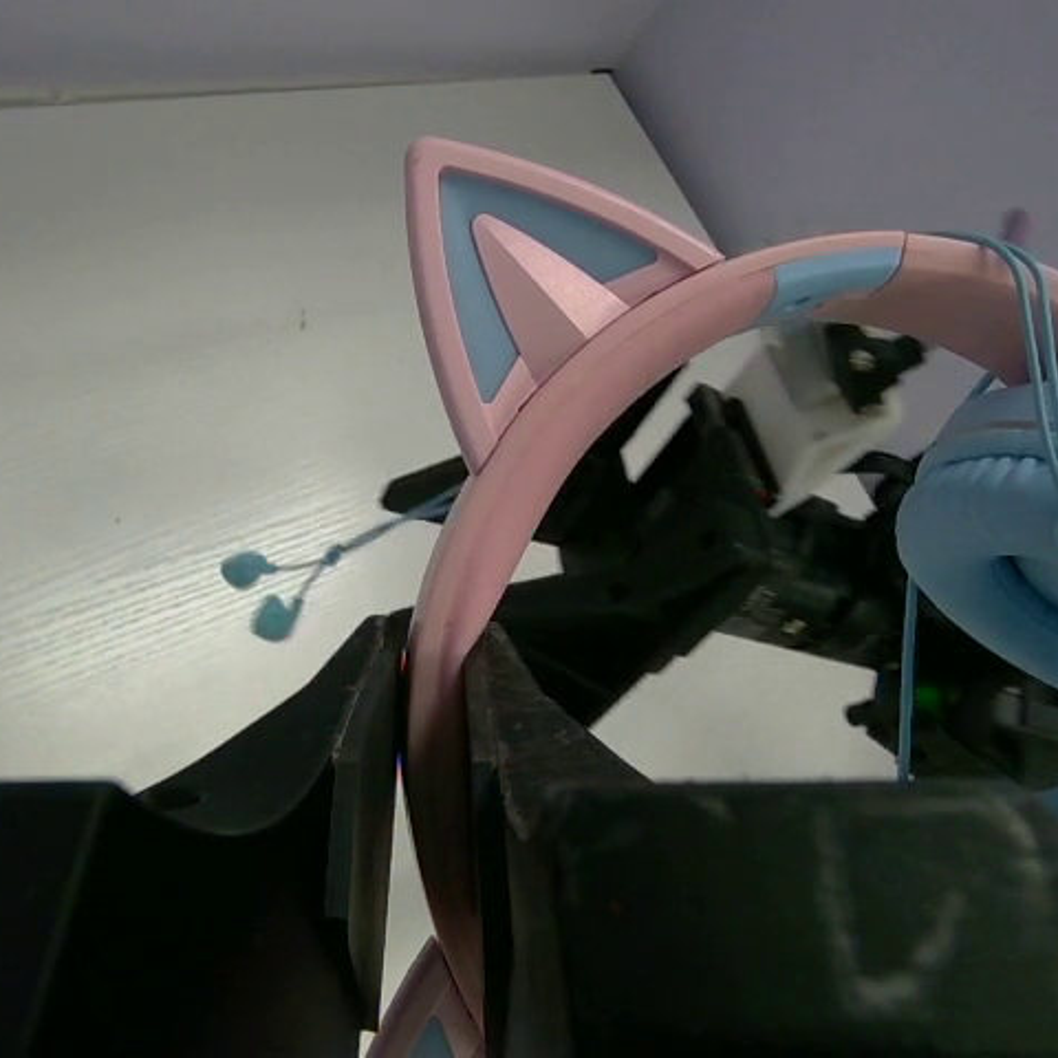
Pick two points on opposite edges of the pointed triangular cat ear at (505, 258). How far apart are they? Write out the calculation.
Actual span: about 4.2 cm
Opposite edges: (410, 148), (581, 346)
Span in pixels = sqrt((581 - 410)^2 + (346 - 148)^2) = 262 px
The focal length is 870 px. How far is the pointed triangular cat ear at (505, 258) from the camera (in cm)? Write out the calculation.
Depth = focal length * actual span / span in pixels = 870 * 4.2 / 262 = 13.9 cm
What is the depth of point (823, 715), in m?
0.674
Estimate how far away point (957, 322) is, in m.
0.150
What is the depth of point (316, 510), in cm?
53.5
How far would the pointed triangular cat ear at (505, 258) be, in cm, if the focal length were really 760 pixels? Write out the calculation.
Depth = focal length * actual span / span in pixels = 760 * 4.2 / 262 = 12.2 cm
